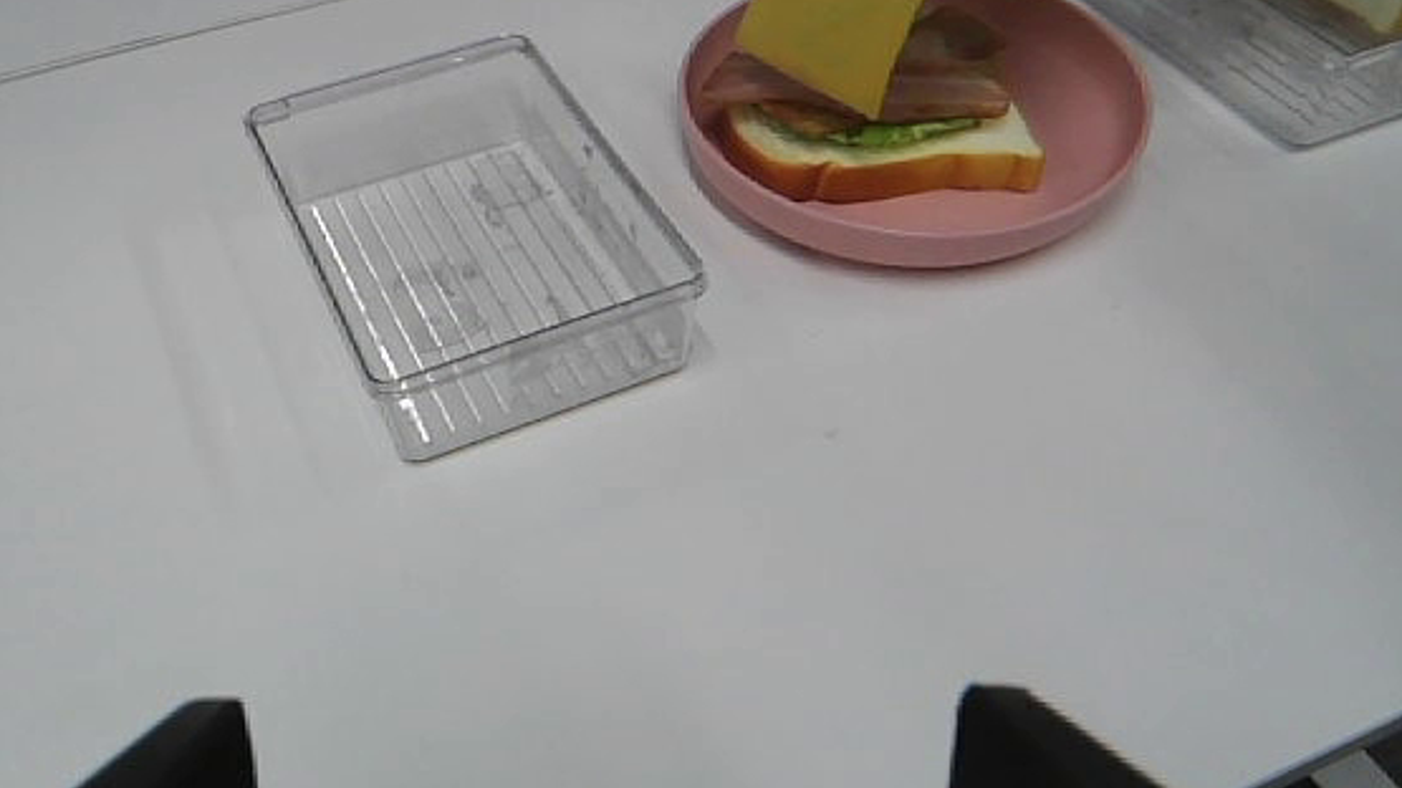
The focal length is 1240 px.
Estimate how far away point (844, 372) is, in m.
0.495
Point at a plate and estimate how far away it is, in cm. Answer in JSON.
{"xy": [1074, 79], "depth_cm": 58.9}
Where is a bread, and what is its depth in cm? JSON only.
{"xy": [991, 155], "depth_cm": 54.5}
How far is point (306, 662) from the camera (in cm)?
41.6
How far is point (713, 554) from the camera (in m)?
0.440
